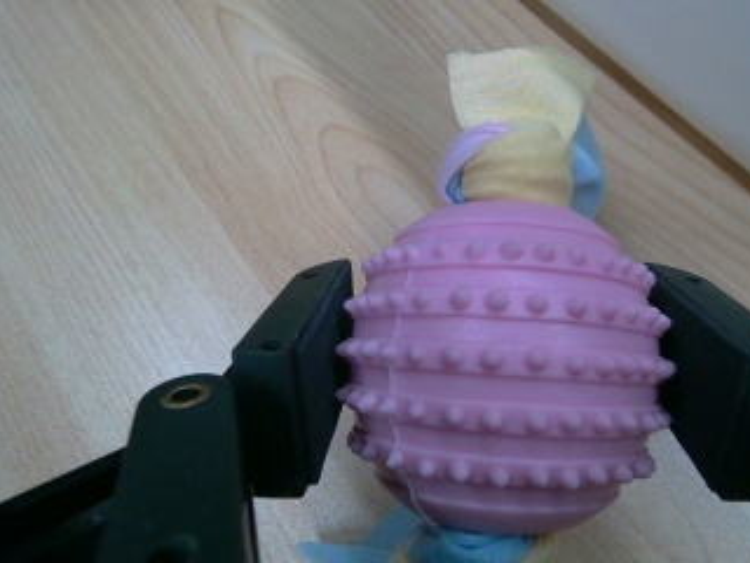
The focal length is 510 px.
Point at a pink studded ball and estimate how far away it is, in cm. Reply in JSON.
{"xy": [512, 369], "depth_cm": 6.5}
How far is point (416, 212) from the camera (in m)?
0.160
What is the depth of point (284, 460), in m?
0.071
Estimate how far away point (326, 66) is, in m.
0.185
